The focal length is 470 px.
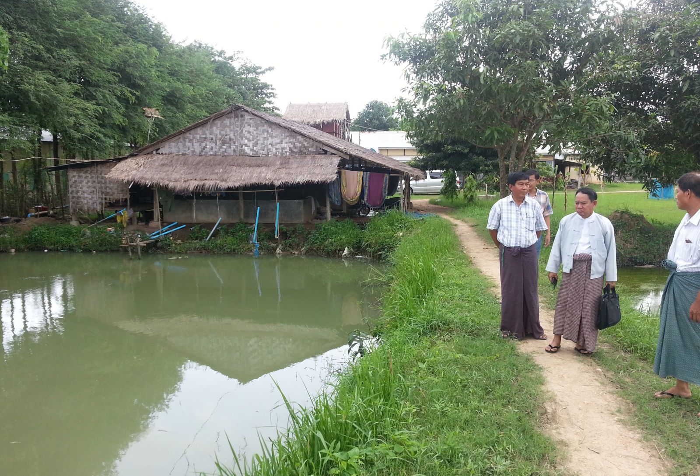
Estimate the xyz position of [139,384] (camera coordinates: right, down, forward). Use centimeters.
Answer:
(-217, 151, 488)

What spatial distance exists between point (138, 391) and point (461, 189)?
827 inches

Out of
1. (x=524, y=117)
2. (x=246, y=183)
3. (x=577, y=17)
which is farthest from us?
(x=246, y=183)

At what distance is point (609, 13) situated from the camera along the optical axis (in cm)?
841

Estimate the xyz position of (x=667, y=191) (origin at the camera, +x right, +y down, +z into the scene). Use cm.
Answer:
(1455, -212, 2161)

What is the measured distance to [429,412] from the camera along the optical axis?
3039 millimetres

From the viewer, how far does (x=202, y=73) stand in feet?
65.6

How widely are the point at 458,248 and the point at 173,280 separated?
5757 millimetres

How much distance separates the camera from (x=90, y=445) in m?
3.79

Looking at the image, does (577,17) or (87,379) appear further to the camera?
(577,17)

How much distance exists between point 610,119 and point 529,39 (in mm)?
3437

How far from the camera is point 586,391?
3.31m

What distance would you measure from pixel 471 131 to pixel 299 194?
5364 mm

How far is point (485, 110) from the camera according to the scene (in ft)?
30.2

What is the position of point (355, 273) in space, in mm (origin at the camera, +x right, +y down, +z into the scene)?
(117, 761, 10141)

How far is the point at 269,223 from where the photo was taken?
44.3 ft

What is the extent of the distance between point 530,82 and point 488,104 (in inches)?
40.5

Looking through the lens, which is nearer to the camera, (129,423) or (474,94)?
(129,423)

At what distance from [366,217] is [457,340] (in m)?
9.91

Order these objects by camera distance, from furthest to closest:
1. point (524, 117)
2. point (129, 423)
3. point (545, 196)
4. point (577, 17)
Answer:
point (524, 117), point (577, 17), point (545, 196), point (129, 423)

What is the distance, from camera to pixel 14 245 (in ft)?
40.9

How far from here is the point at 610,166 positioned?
1145cm

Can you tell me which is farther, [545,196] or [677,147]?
[677,147]
